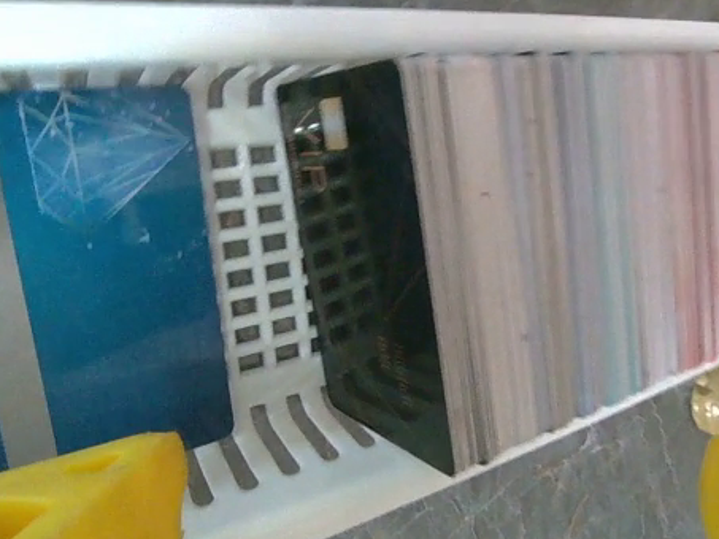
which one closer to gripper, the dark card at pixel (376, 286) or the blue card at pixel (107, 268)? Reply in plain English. Of the dark card at pixel (376, 286) and the blue card at pixel (107, 268), the one the claw is nearest to is the dark card.
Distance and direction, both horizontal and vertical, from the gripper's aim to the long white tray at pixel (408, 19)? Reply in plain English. To face the long white tray at pixel (408, 19) head-on, the hand should translate 8 millimetres to the left and 56 millimetres up.
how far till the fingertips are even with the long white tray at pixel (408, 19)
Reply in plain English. Along where the gripper points, the separation between its tips and the long white tray at pixel (408, 19) is 67 millimetres.
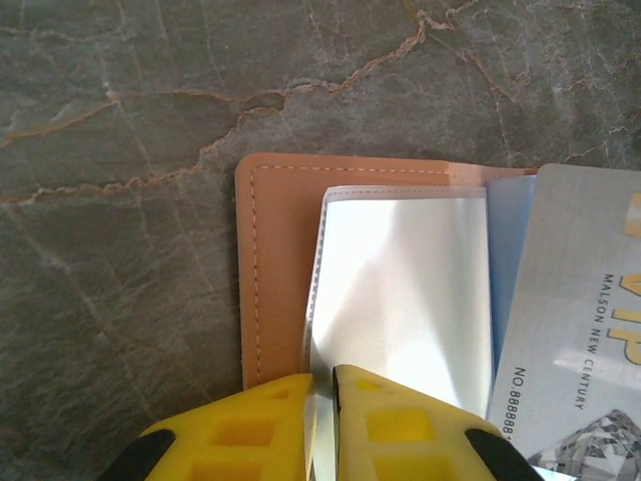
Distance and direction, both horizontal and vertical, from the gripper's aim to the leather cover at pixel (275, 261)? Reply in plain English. To face the leather cover at pixel (275, 261) head-on, the hand should translate 10 millimetres to the left and 29 millimetres up.
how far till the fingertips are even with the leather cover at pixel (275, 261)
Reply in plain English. Along where the gripper points, the separation between its tips and the leather cover at pixel (275, 261) is 10 millimetres.
